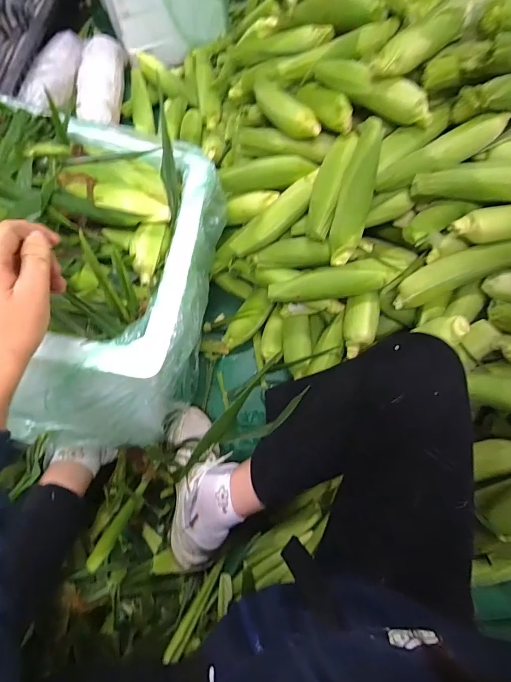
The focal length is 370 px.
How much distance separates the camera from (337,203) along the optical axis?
64.8 centimetres

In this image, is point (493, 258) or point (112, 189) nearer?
point (112, 189)

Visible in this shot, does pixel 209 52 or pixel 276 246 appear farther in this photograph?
pixel 209 52

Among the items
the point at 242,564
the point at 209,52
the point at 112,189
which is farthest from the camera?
the point at 209,52

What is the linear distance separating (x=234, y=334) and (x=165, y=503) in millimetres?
362

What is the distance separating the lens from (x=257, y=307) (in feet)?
2.603

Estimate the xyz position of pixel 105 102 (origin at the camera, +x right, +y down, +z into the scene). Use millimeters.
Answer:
(-410, -651, 963)

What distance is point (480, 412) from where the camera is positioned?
649mm

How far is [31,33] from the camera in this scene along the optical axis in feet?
3.148

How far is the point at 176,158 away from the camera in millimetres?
628

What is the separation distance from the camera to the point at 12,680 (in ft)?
0.957

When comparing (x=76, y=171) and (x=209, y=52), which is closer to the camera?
(x=76, y=171)

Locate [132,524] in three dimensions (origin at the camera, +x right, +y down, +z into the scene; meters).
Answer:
(-0.233, 0.342, 0.703)

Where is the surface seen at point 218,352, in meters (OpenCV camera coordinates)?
(-0.084, 0.025, 0.822)

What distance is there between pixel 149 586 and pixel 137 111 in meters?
1.121

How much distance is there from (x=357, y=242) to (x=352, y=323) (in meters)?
0.148

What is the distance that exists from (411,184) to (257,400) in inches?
19.71

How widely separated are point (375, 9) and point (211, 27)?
0.558m

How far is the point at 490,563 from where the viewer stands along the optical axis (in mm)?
664

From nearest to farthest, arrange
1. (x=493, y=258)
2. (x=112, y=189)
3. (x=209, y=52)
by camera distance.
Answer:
(x=112, y=189) < (x=493, y=258) < (x=209, y=52)

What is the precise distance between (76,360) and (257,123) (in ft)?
2.133

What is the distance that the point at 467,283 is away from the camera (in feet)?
2.115

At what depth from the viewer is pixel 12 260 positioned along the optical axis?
30.4 centimetres
